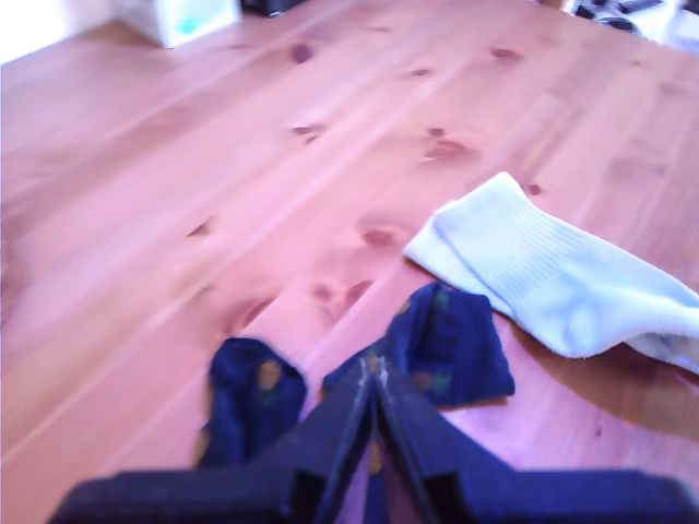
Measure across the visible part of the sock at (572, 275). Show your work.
True span ≈ 7.4 cm
Opposite edges: (535, 336), (597, 237)
Span in pixels = sqrt((597 - 535)^2 + (336 - 237)^2) = 117 px
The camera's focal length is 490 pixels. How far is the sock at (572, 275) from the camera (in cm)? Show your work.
Distance = focal length * true span / span in pixels = 490 * 7.4 / 117 = 31.0 cm
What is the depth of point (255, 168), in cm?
43.0
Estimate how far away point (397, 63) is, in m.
0.549
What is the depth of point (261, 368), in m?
0.282
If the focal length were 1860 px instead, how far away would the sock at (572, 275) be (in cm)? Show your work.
Distance = focal length * true span / span in pixels = 1860 * 7.4 / 117 = 117.6 cm
